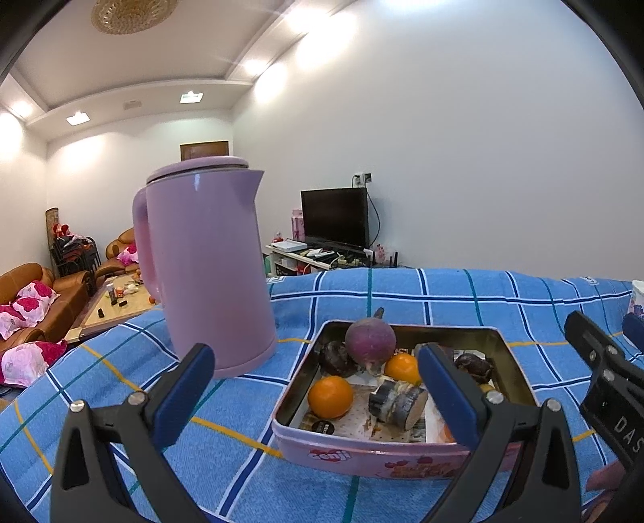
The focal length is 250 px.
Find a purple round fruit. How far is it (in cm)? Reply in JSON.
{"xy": [370, 337], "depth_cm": 21.7}
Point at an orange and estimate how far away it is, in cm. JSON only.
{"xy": [330, 396], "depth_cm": 18.4}
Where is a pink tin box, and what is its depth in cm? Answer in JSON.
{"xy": [374, 454], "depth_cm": 12.1}
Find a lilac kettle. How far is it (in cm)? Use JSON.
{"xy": [209, 265], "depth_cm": 21.9}
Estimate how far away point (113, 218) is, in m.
2.896
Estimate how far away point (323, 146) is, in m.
2.036
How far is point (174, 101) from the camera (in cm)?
276.3
